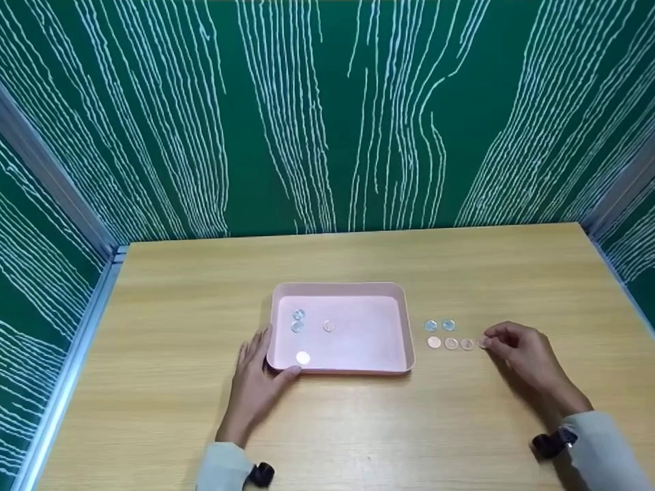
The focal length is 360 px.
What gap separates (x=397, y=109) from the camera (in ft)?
2.155

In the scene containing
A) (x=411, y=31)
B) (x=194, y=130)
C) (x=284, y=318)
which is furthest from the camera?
(x=284, y=318)

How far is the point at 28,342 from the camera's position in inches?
25.17

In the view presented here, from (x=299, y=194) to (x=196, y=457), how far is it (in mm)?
538

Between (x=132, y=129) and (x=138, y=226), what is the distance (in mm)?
289

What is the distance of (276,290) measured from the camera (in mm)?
753

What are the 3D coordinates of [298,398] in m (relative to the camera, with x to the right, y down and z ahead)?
(-0.054, 0.274, 0.643)

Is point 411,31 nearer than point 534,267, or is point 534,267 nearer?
point 411,31

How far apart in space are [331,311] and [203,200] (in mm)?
381

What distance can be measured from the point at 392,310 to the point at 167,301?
480mm

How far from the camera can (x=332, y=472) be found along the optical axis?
568 mm

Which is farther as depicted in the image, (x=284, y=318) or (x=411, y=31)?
(x=284, y=318)

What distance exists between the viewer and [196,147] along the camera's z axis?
69.3 centimetres

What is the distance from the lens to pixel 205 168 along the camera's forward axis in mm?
734

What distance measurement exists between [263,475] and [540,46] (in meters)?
0.791

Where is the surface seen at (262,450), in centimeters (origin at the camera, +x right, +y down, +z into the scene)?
(-10.7, 33.8, 58.4)

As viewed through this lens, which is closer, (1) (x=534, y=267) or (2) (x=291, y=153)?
(2) (x=291, y=153)

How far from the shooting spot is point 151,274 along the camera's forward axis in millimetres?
815

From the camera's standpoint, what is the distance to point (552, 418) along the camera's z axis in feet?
2.054

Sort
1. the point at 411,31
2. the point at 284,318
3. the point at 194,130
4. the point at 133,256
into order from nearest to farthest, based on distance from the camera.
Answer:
the point at 411,31
the point at 194,130
the point at 284,318
the point at 133,256

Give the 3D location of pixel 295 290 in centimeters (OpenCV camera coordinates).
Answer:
(-6.9, 9.6, 76.2)

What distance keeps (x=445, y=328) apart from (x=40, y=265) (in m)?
0.822

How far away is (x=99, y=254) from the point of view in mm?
877
